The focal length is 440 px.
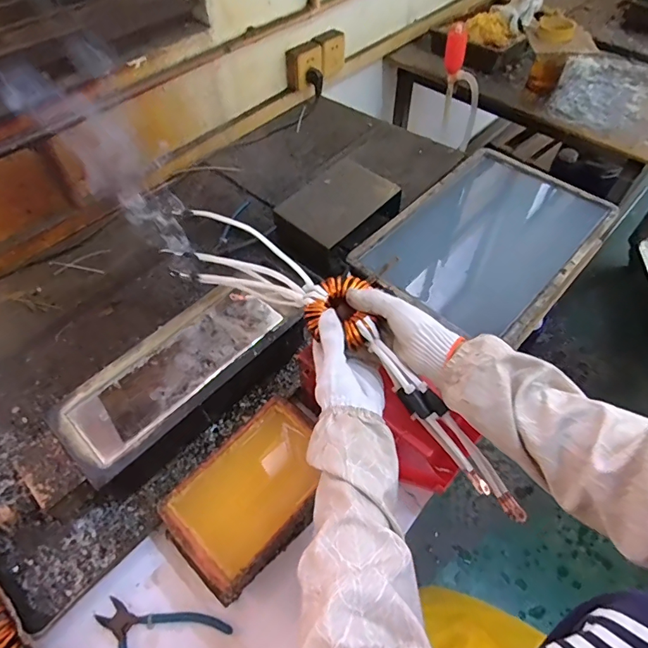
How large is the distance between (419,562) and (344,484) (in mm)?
1024

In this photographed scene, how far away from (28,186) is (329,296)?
0.661m

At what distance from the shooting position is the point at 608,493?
35.5 cm

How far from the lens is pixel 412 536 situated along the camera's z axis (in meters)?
1.254

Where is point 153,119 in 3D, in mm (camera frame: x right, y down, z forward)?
(-348, -416, 891)

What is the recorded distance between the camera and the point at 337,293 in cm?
53.2

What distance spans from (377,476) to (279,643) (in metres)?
0.251

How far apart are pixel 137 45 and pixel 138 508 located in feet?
2.628

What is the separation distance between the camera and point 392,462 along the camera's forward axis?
0.425m

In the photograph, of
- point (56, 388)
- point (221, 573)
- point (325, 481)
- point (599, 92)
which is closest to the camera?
point (325, 481)

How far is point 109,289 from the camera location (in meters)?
0.789

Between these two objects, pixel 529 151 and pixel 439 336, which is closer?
pixel 439 336

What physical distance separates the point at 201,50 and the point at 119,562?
36.81 inches

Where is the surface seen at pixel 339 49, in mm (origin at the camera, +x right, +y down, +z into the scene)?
(40, -710, 1128)

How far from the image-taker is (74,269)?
0.829m

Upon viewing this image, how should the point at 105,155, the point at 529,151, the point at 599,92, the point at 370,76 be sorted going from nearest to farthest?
the point at 105,155, the point at 599,92, the point at 370,76, the point at 529,151

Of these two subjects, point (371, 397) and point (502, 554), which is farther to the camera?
point (502, 554)

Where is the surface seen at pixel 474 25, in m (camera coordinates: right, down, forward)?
(0.435, -0.863, 1.263)

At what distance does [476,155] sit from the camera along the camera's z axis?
894 mm

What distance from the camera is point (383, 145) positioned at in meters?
1.059

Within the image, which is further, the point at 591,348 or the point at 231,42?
the point at 591,348

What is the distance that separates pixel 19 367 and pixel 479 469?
0.690 metres

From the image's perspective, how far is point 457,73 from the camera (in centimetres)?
118.9
